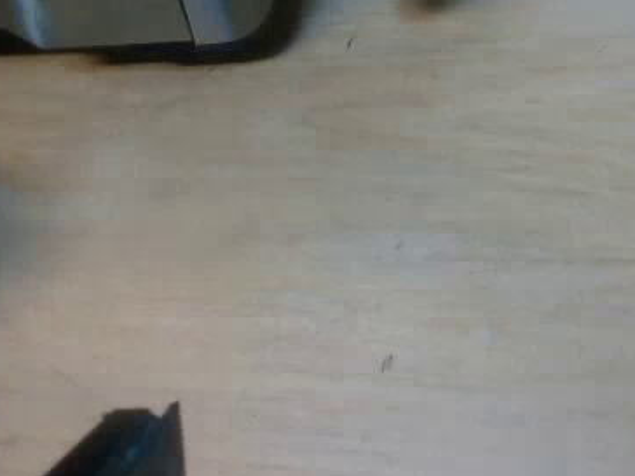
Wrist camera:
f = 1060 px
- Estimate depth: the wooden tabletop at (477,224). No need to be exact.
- Roughly 32 cm from the viewpoint.
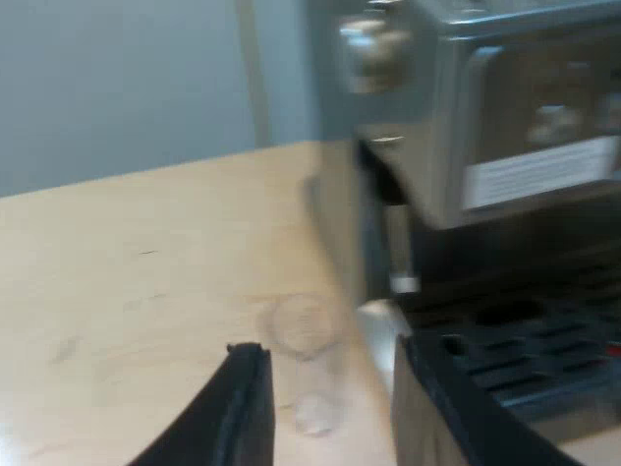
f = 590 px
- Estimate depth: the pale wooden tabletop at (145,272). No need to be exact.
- Roughly 59 cm from the viewpoint.
